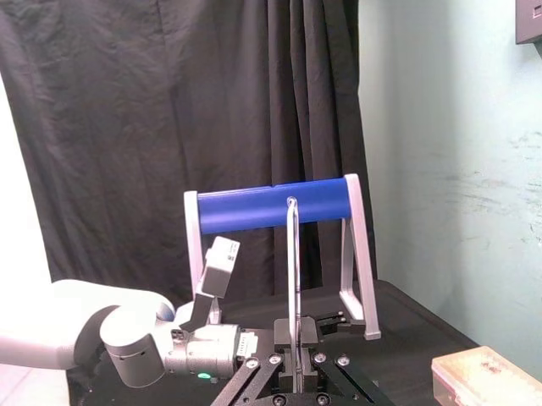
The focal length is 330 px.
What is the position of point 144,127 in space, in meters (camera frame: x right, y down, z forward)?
(-0.494, -0.310, 1.265)

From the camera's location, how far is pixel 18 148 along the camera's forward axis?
133.4 centimetres

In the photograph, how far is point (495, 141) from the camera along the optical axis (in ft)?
2.463

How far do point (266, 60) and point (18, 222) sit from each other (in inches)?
47.70

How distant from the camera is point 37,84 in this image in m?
1.300

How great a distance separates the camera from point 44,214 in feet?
4.554

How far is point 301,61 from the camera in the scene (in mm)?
943

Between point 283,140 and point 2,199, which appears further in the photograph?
point 2,199

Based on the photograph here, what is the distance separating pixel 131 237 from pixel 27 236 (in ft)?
1.495

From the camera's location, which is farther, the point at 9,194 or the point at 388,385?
the point at 9,194

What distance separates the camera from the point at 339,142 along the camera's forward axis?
0.901 meters

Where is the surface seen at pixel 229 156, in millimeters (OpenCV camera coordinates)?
(-164, -194, 1233)

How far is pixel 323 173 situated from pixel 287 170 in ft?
0.630

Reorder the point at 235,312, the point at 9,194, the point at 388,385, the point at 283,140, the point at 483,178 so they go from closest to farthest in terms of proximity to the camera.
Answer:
the point at 388,385 → the point at 235,312 → the point at 483,178 → the point at 283,140 → the point at 9,194

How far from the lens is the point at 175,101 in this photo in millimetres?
1229

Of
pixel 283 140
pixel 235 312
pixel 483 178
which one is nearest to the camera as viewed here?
pixel 235 312

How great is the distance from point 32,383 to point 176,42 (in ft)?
4.773

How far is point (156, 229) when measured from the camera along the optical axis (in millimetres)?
1333

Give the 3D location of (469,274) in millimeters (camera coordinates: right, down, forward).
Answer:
(527, 179, 893)

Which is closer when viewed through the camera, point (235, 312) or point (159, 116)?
point (235, 312)

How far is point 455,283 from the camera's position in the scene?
95.7 cm

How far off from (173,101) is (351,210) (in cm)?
92.2

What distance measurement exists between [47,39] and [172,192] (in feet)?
2.469
